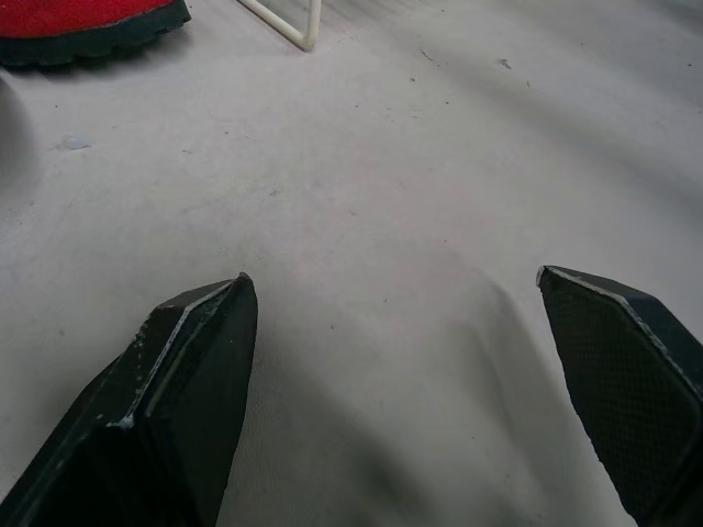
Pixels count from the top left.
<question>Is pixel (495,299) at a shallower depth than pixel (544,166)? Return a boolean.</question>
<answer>True</answer>
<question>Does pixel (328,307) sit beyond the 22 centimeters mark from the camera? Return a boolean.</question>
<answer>False</answer>
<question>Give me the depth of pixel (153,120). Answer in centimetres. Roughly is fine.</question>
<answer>Around 14 centimeters.</answer>
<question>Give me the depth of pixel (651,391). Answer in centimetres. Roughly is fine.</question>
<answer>Around 6 centimeters.</answer>
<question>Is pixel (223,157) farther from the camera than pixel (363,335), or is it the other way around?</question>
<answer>Pixel (223,157).</answer>
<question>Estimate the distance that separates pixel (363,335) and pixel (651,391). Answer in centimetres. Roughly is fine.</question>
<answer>Around 6 centimeters.</answer>
